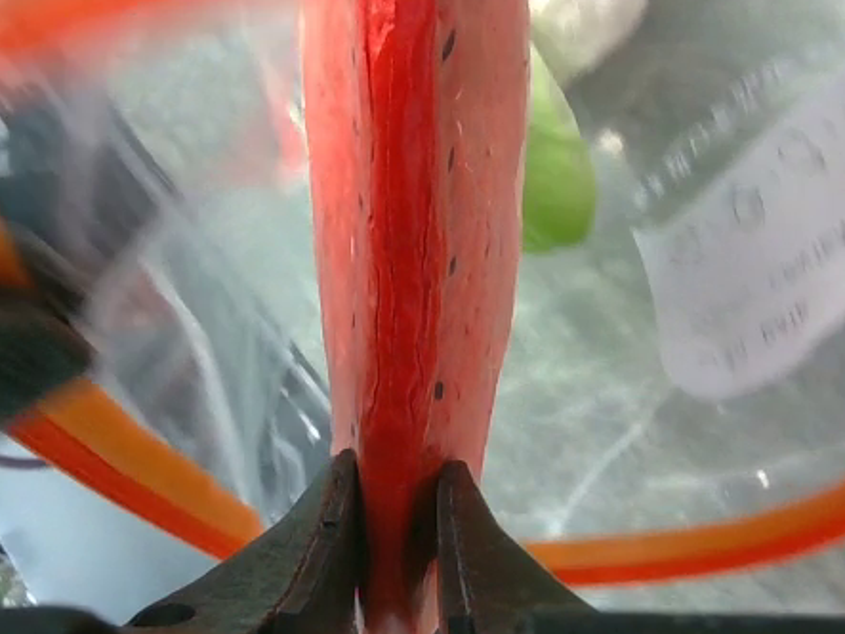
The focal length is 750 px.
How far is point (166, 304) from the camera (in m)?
0.450
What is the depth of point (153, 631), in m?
0.068
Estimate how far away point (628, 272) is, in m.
0.259
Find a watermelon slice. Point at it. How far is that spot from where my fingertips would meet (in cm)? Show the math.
Where the fingertips would meet: pixel (399, 473), depth: about 14.9 cm
Watermelon slice: pixel (414, 29), depth: about 9.7 cm
Ahead = object depth - fingertip depth = 9.7 - 14.9 = -5.2 cm
Right of the fingertips: about 0.4 cm
Down from the fingertips: about -6.4 cm
Straight-line distance = sqrt(ahead^2 + right^2 + down^2) = sqrt((-5.2)^2 + 0.4^2 + (-6.4)^2) = 8.3 cm
